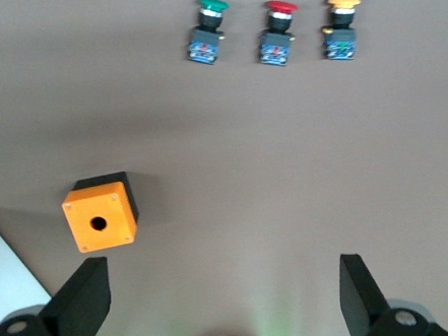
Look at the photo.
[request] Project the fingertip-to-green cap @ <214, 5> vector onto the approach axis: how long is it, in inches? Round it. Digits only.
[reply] 13
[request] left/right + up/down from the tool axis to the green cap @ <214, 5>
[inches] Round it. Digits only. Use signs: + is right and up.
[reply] [-1, 6]
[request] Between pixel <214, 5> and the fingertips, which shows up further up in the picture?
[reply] pixel <214, 5>
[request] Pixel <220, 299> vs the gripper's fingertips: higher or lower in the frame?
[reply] lower
